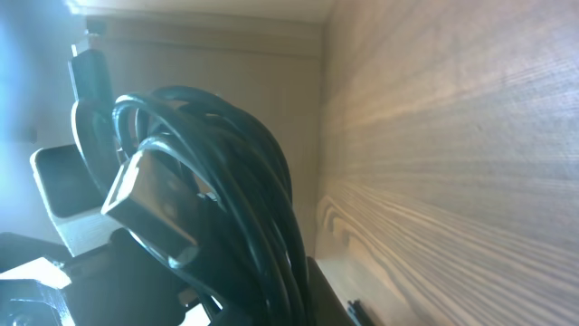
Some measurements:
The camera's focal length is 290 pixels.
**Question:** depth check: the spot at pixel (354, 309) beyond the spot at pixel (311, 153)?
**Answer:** no

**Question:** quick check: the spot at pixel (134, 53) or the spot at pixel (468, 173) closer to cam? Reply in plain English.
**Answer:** I'd say the spot at pixel (468, 173).

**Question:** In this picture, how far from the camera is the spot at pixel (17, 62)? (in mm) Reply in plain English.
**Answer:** Looks like 1930 mm.

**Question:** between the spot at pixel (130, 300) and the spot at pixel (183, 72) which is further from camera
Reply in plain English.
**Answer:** Probably the spot at pixel (183, 72).

